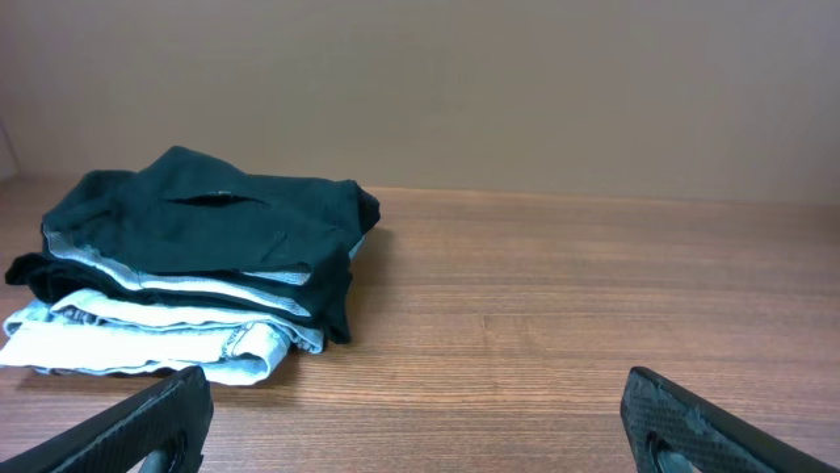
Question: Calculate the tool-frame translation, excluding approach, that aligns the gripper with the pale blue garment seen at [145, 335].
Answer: left: 7.7in and down: 4.8in

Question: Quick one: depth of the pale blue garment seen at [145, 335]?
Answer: 11.8in

